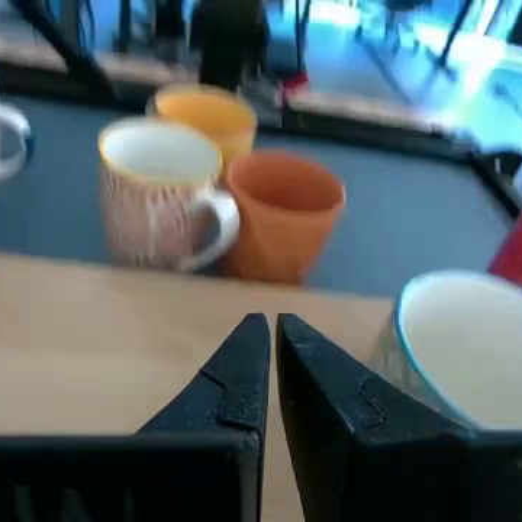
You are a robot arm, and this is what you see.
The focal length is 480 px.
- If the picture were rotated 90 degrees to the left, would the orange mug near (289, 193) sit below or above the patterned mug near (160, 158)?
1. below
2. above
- 2. above
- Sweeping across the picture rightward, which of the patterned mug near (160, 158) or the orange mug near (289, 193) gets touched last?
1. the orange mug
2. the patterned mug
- 1. the orange mug
